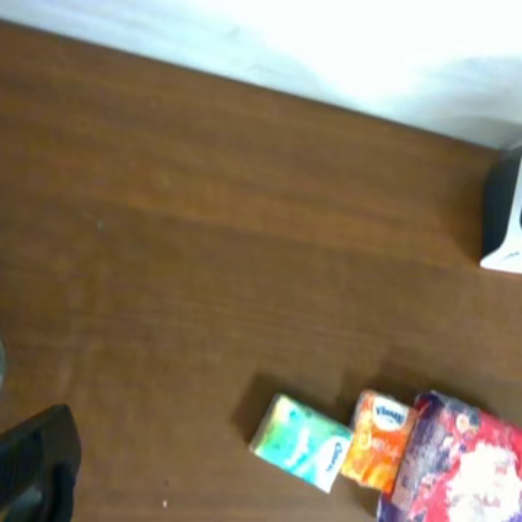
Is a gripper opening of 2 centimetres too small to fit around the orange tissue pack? Yes
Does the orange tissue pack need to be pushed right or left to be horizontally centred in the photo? Left
